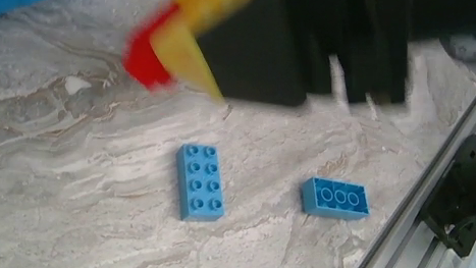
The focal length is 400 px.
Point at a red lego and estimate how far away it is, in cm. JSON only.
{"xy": [148, 59], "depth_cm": 18.1}
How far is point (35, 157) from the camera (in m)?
0.310
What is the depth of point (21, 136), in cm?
31.3
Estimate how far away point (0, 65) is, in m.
0.332
